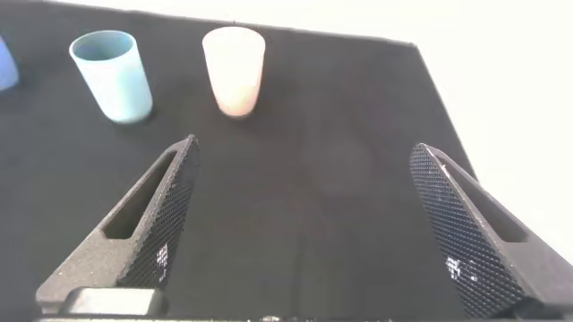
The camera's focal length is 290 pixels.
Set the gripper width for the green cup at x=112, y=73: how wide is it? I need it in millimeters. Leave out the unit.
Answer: 69
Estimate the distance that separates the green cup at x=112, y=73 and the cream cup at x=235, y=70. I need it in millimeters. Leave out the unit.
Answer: 144
